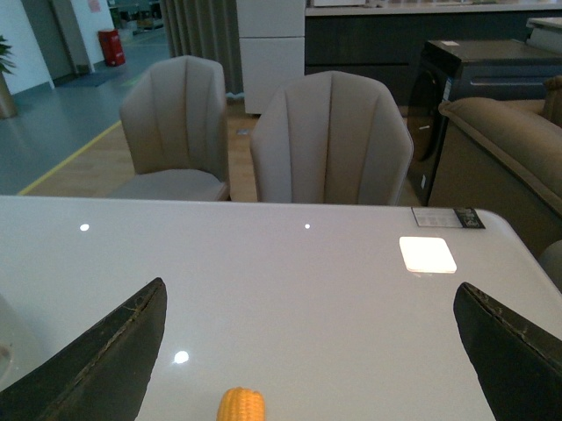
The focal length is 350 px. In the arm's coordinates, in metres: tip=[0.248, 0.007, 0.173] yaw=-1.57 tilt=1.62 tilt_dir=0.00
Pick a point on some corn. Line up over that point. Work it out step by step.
Corn: at (242, 403)
Where the gripper would land: below the picture
Error right in the picture: about -0.057 m
Error up in the picture: about 0.156 m
Picture right, in the arm's axes = (cos(yaw), sin(yaw)) = (cos(-1.57), sin(-1.57)) = (0.001, -1.000)
Picture up, in the arm's axes = (-sin(yaw), cos(yaw)) = (1.000, 0.001)
Move = error right * picture right + error up * picture up = -0.057 * (0.001, -1.000) + 0.156 * (1.000, 0.001) = (0.156, 0.057) m
New position = tip + move = (0.248, 0.007) + (0.156, 0.057) = (0.404, 0.064) m
Length of the move = sqrt(0.156^2 + 0.057^2) = 0.166 m
Already lined up (within 0.02 m)? 0.166 >= 0.02, so no
